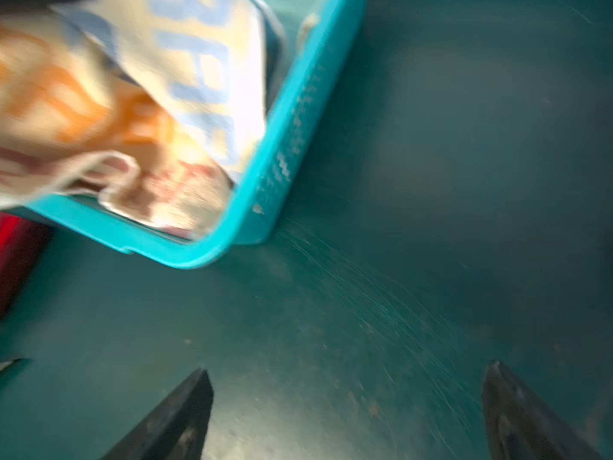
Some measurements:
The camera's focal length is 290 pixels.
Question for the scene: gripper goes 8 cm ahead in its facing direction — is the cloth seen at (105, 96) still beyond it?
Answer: Yes
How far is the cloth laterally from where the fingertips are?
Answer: Estimate: 16.8 cm left.
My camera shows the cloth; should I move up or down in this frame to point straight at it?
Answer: Move up in the image.
